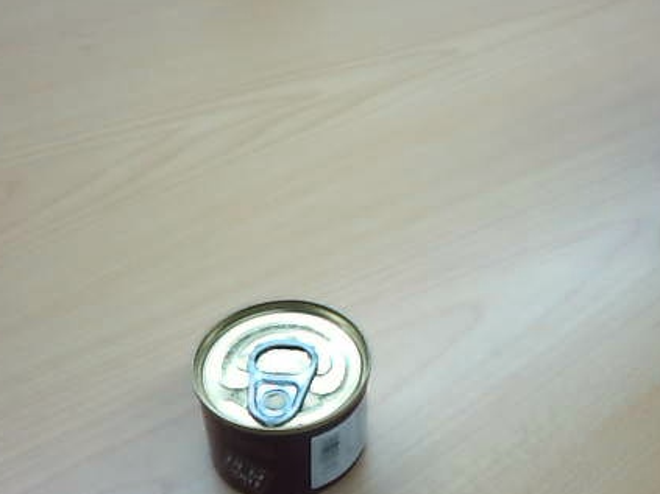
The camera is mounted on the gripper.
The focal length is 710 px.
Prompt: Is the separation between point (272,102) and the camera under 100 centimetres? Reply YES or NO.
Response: YES

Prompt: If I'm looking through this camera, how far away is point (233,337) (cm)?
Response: 23.2 centimetres

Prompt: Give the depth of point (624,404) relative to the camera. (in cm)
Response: 25.0 centimetres

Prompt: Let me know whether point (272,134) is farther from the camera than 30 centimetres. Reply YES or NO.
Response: YES

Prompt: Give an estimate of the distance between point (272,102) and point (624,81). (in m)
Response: 0.231 metres

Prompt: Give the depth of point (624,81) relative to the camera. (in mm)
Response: 465 millimetres

